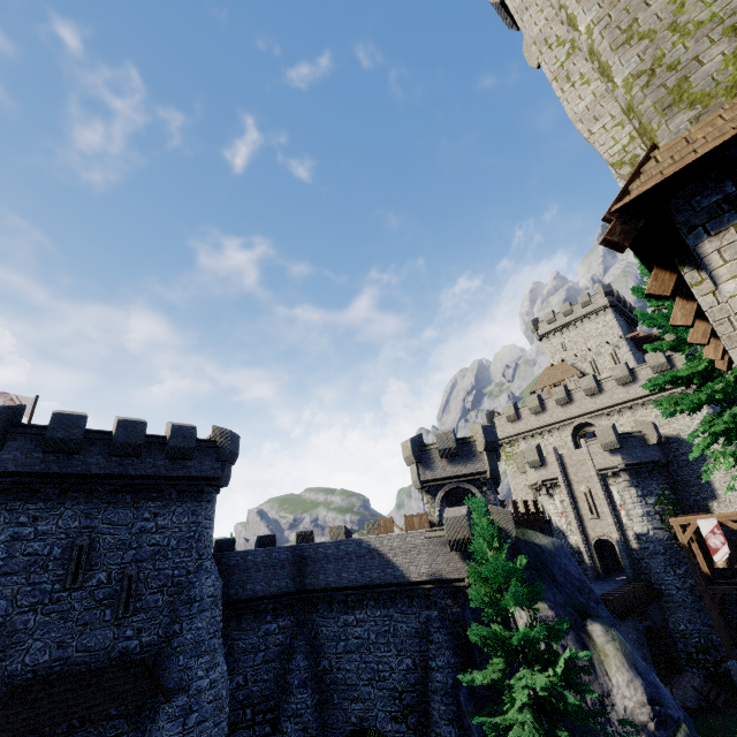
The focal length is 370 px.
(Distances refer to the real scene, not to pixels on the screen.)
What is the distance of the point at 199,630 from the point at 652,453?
3499 centimetres

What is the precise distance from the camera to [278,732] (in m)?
19.5

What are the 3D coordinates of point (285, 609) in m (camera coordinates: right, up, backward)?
(-5.06, -14.63, -22.34)

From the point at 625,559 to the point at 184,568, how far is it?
3192 cm

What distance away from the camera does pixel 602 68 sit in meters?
5.75

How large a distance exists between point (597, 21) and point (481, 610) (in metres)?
23.0

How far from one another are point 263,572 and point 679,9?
2658cm

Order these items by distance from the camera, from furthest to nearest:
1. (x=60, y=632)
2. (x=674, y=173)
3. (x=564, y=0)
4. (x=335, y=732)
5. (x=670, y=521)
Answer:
(x=670, y=521)
(x=335, y=732)
(x=60, y=632)
(x=564, y=0)
(x=674, y=173)

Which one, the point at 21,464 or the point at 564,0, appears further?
the point at 21,464

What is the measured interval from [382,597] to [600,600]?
42.6 ft

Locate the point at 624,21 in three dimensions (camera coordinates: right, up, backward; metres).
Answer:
(3.83, 5.19, -5.51)

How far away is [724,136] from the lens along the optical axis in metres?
3.81

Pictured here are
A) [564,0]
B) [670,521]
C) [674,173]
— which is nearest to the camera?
[674,173]

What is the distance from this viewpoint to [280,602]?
73.5ft

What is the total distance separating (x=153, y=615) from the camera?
57.0 ft

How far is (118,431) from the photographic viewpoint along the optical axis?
18469 mm

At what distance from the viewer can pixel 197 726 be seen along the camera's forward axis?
1606cm

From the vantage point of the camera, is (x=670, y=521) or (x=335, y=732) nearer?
(x=335, y=732)

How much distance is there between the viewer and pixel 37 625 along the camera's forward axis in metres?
14.9

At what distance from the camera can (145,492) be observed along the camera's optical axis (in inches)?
750

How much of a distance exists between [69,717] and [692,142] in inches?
938

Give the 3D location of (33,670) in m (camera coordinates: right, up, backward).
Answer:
(-13.09, -11.83, -14.42)

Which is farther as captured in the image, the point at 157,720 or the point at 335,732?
the point at 335,732
